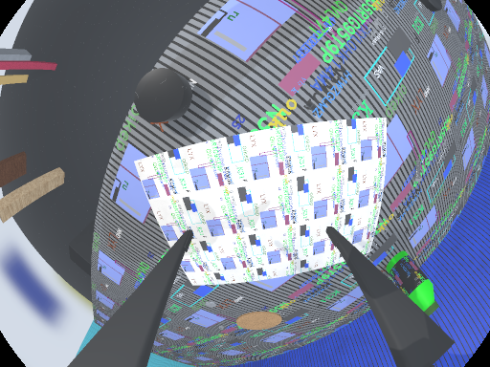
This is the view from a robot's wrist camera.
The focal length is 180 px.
### In the photo, does the bolt appear to the left of the hand?
No

### How far sideways must you move the gripper to be aligned with the coaster @ (258, 320)? Answer in a sentence.
With respect to the gripper tips, the lateral displacement of the coaster @ (258, 320) is 0.7 inches to the right.

### Along the approach direction, how far must the gripper still advance to reach the bottle? Answer in a sentence.
Depth-wise, along the approach, the bottle lies in front of the fingers by 0.4 inches.

### How much farther forward along the approach axis is the coaster @ (258, 320) than the fingertips? Answer in a sentence.
Ignoring sideways offset, the coaster @ (258, 320) is ahead of the fingertips along the approach axis by 3.0 inches.

### How far apart are the jaw tips and the sheet of paper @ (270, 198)? Answer in a sentence.
The sheet of paper sits 3.2 inches from the gripper's fingertips.

### vertical offset of the coaster @ (258, 320) from the tool axis in the gripper's frame? Answer in a sentence.
To bring the jaws onto the coaster @ (258, 320) vertically in the wrist view, the gripper should travel 11.9 inches down.

